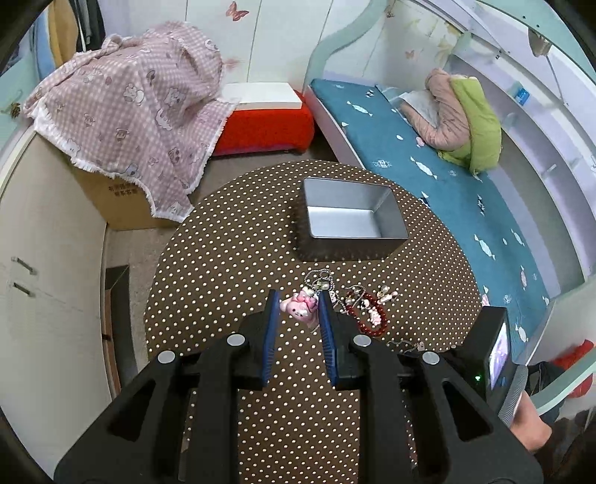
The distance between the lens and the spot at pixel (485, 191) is 109.1cm.
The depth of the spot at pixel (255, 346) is 7.8cm.
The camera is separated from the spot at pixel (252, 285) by 28.5cm.
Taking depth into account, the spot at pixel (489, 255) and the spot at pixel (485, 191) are 56.4cm apart.
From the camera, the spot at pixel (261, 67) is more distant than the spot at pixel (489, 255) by 29.0cm.
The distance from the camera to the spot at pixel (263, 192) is 35.9cm.
